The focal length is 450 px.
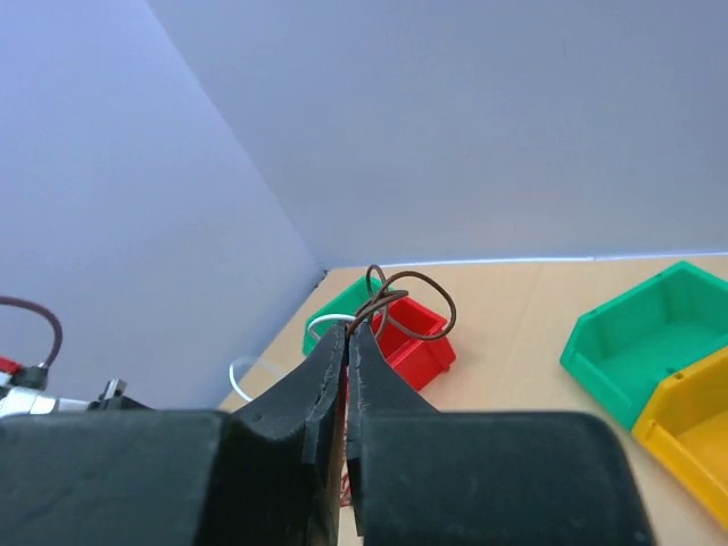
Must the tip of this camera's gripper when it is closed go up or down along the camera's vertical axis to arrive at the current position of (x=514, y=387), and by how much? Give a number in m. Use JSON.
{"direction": "down", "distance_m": 0.125}

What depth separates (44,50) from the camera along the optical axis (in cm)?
68.5

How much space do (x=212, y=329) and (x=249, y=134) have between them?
403mm

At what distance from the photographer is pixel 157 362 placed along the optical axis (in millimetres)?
812

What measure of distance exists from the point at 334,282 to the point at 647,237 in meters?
0.613

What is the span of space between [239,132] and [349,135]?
0.275 metres

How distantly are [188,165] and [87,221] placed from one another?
215 mm

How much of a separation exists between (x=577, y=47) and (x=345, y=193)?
48.1 centimetres

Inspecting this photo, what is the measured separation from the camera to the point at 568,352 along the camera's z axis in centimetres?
53.5

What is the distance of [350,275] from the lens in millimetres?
1013

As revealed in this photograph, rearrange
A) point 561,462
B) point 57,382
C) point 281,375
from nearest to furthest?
point 561,462, point 57,382, point 281,375

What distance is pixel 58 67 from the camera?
699 millimetres

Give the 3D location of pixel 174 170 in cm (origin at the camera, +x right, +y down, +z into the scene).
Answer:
(-36.1, -20.0, 84.1)

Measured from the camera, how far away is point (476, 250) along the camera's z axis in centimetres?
82.8

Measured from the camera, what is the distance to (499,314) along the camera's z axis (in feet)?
2.303

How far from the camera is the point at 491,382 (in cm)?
60.6

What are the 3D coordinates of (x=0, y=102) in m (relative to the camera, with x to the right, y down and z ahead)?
(-0.530, -0.251, 0.644)

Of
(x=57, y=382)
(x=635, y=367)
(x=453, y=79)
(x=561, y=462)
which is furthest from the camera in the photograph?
(x=57, y=382)

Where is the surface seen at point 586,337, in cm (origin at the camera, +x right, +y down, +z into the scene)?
(26.0, 7.2, 52.7)

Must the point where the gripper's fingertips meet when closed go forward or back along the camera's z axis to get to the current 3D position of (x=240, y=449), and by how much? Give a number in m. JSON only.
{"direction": "back", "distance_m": 0.113}

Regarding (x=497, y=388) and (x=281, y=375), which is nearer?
(x=497, y=388)

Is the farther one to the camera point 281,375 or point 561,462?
point 281,375

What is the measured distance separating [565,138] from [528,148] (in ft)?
0.175

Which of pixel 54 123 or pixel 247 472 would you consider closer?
pixel 247 472

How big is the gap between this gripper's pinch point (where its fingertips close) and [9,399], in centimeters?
21.2

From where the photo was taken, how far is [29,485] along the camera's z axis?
3.1 cm

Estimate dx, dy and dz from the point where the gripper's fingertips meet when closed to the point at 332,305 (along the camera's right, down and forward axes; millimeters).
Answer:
(-54, 32, 650)
